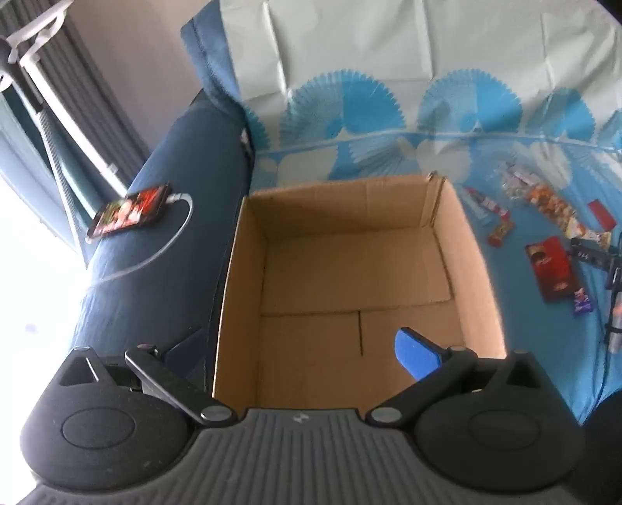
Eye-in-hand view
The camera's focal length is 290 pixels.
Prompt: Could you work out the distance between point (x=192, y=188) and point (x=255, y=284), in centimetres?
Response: ~19.0 cm.

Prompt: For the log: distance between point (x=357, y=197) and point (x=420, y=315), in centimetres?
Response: ~17.9 cm.

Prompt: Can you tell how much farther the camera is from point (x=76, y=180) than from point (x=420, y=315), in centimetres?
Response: ~24.2 cm.

